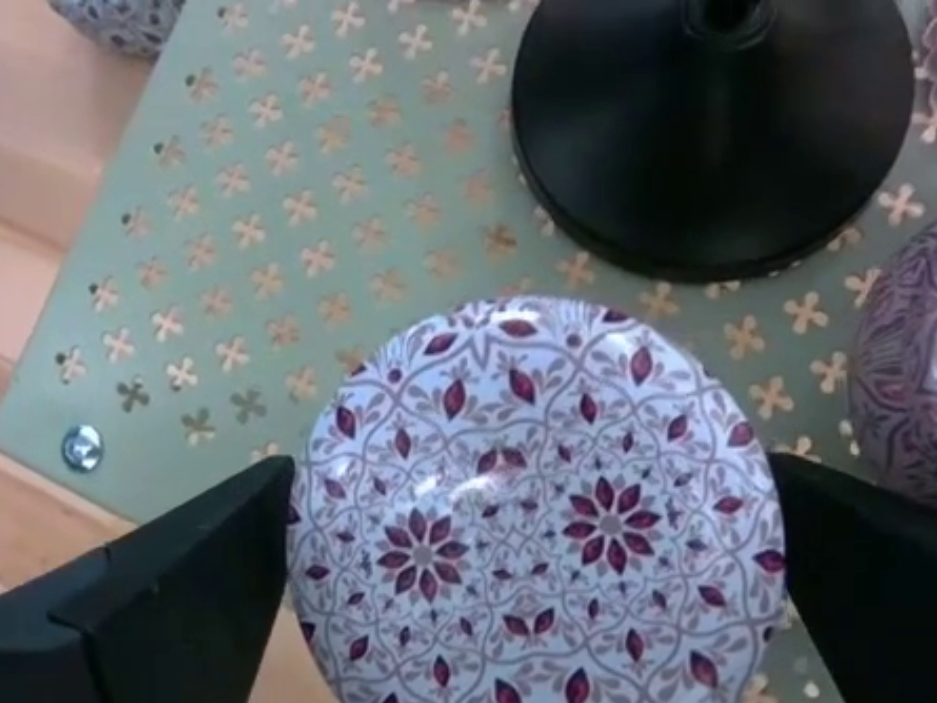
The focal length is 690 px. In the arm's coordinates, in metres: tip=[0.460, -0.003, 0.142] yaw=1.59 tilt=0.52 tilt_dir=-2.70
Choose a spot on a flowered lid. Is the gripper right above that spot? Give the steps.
Flowered lid: pixel (535, 525)
Going straight down, the gripper lands at: (545, 492)
Error right in the picture ≈ 0.002 m
Error up in the picture ≈ -0.002 m
Picture right, in the arm's axes = (cos(yaw), sin(yaw)) = (cos(1.59), sin(1.59)) = (-0.019, 1.000)
Picture up, in the arm's axes = (-sin(yaw), cos(yaw)) = (-1.000, -0.019)
Move = error right × picture right + error up × picture up = 0.002 × (-0.019, 1.000) + (-0.002) × (-1.000, -0.019) = (0.002, 0.002) m
New position = tip + move = (0.460, -0.003) + (0.002, 0.002) = (0.462, -0.001) m
Length of the move = √(0.002² + 0.002²) = 0.003 m
Lined up (within 0.02 m)? 0.003 < 0.02, so yes
